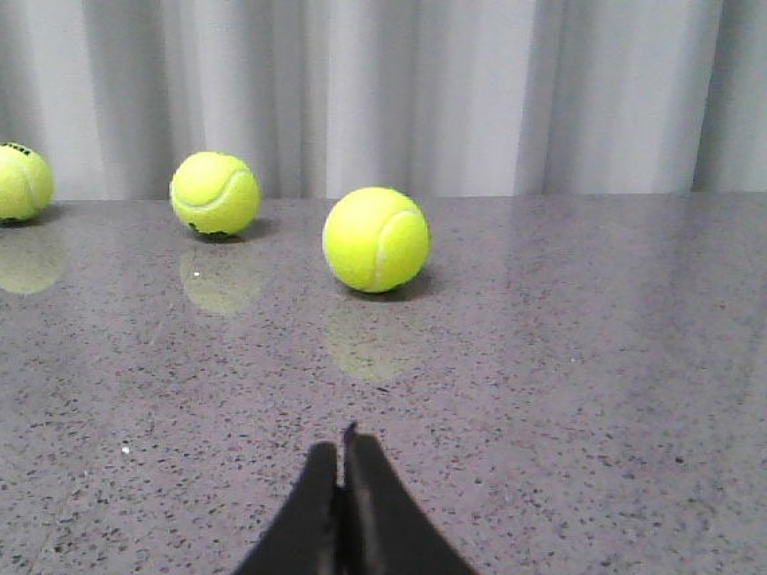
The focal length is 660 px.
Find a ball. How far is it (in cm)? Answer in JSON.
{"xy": [374, 234], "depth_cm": 39.3}
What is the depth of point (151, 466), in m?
0.27
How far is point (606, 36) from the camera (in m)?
0.61
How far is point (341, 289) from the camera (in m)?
0.43
